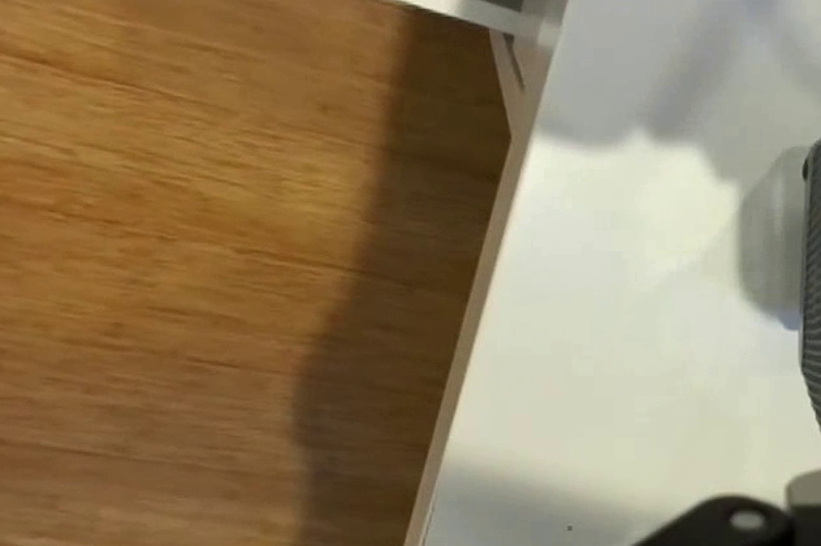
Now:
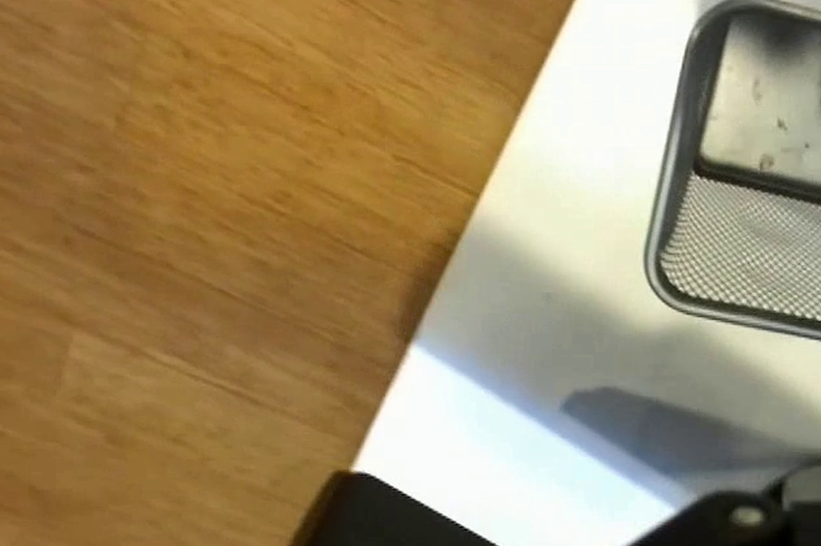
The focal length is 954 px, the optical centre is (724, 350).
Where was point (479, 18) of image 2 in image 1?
[294, 69]
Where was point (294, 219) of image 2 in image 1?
[137, 349]
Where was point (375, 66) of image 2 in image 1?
[183, 153]
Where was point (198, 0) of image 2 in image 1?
out of view
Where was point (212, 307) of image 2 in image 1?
[68, 471]
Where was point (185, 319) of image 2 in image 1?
[39, 493]
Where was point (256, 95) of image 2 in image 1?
[46, 221]
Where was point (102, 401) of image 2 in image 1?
out of view
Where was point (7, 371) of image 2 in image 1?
out of view
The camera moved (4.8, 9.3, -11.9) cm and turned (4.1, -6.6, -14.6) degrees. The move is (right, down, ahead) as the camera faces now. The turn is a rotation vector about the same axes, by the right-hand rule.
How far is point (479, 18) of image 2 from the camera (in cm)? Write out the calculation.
Match in image 1: (294, 69)
Lens distortion: small
Corrected for the turn = (294, 69) rotated by (-4.1, 6.6, 14.6) degrees = (496, 71)
Shift in y = 71 - 18 = 53 px
Pixels from centre = 71 - 350 = -279 px
Depth = (focal length · move down - pixels from centre · move ahead) / shift = (954 · 9.3 - (-279) · (-11.9)) / 53 = (8872.2 - 3320.1) / 53 = 5552.1 / 53 = 104.8 cm
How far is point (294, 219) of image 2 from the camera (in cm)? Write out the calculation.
Match in image 1: (137, 349)
Lens distortion: small
Corrected for the turn = (137, 349) rotated by (-4.1, 6.6, 14.6) degrees = (289, 289)
Shift in y = 289 - 219 = 70 px
Pixels from centre = 289 - 350 = -61 px
Depth = (focal length · move down - pixels from centre · move ahead) / shift = (954 · 9.3 - (-61) · (-11.9)) / 70 = (8872.2 - 725.9) / 70 = 8146.3 / 70 = 116.4 cm
